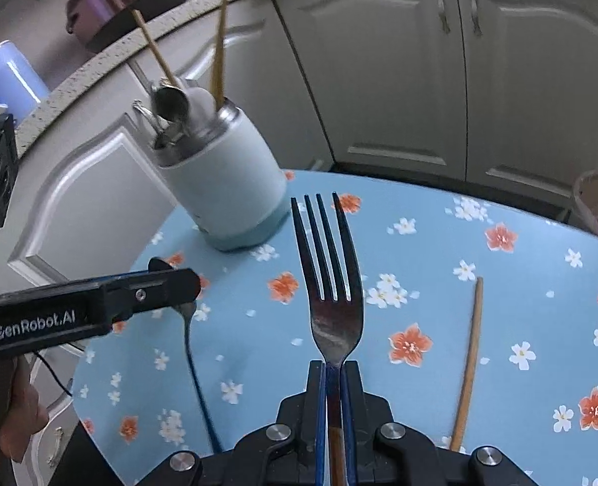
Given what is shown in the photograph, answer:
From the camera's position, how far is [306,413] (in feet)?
0.27

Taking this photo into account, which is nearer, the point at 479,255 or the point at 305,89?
the point at 479,255

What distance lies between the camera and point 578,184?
481mm

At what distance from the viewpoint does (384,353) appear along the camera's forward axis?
0.20m

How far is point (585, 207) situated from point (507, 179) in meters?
0.30

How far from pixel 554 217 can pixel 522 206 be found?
112 millimetres

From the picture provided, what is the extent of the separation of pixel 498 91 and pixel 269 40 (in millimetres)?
577

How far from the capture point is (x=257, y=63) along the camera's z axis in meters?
0.69

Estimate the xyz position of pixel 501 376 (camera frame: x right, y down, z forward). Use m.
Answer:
(0.134, 0.084, 0.159)

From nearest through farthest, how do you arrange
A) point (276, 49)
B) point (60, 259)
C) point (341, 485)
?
point (341, 485), point (60, 259), point (276, 49)

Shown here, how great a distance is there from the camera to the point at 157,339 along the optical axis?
0.28 metres

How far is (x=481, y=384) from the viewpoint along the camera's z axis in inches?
6.36

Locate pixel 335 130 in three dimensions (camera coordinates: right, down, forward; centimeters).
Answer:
(11.2, -37.5, 97.6)

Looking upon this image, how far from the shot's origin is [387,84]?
73.0 cm

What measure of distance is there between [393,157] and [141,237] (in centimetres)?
75.5

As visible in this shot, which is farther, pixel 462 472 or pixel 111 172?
pixel 111 172

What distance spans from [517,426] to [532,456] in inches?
0.98

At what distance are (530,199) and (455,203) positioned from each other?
0.71 metres

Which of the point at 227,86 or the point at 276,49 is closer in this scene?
the point at 227,86

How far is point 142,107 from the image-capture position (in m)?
0.48

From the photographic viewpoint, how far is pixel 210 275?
1.012ft

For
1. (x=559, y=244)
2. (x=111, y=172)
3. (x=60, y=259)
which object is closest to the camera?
(x=559, y=244)

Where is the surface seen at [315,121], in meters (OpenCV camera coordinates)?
(0.045, -0.393, 0.946)
